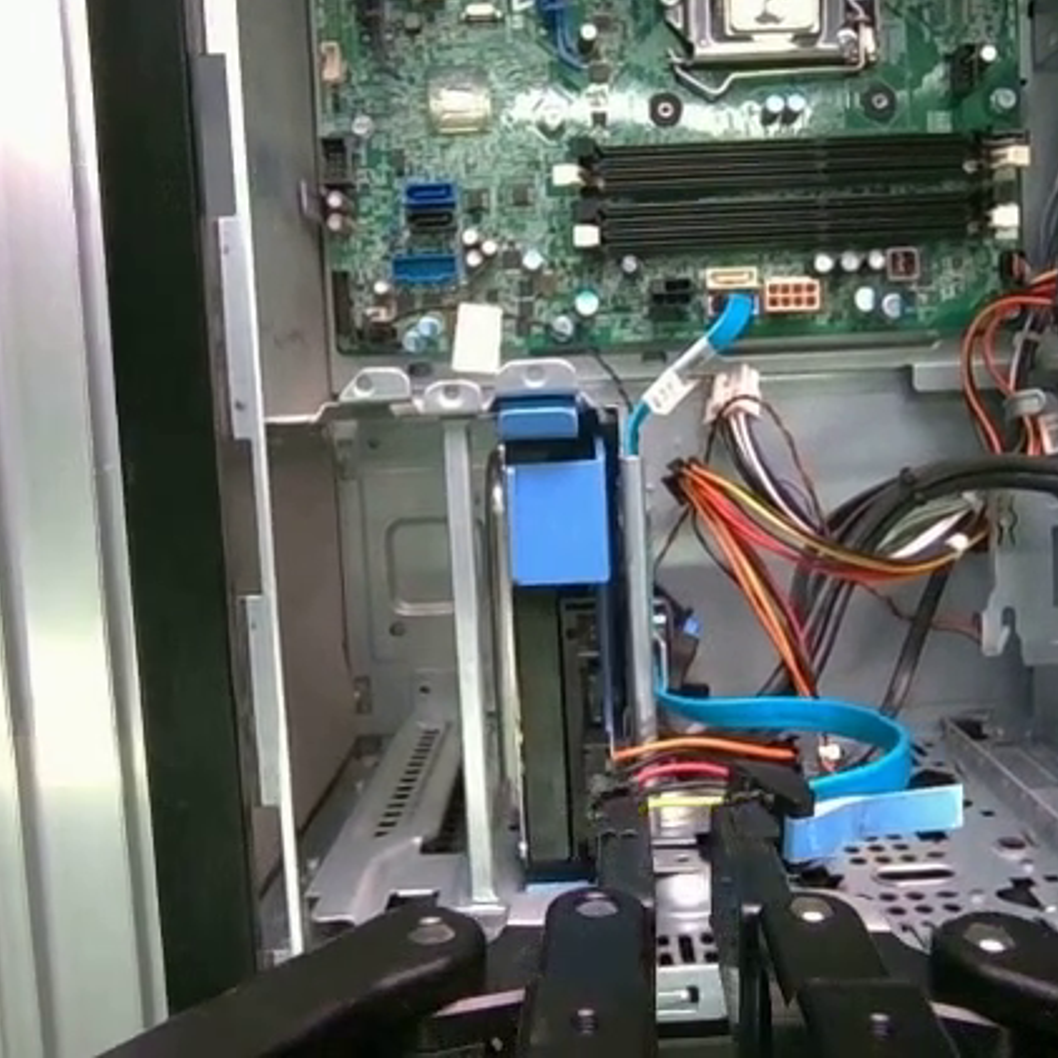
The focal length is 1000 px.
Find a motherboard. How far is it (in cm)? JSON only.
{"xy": [634, 89], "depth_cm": 35.3}
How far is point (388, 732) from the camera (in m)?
0.375
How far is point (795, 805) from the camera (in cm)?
16.6
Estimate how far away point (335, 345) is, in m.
0.359
